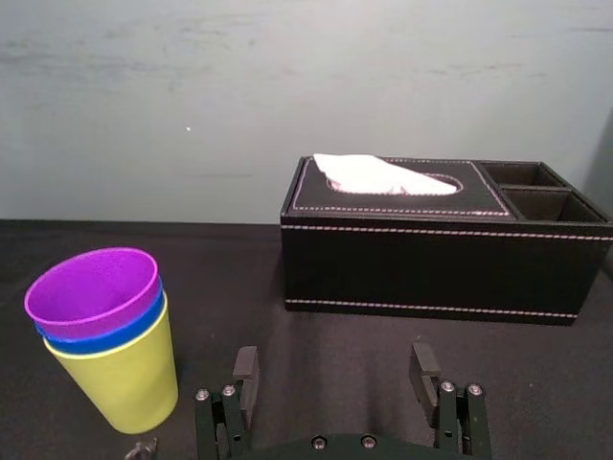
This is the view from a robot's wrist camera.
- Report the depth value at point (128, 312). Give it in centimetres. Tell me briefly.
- Point (128, 312) lies at roughly 18.5 centimeters from the camera.
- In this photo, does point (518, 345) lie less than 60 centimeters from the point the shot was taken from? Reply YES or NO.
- YES
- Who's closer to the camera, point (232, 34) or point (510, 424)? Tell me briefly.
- Out of point (232, 34) and point (510, 424), closest to the camera is point (510, 424).
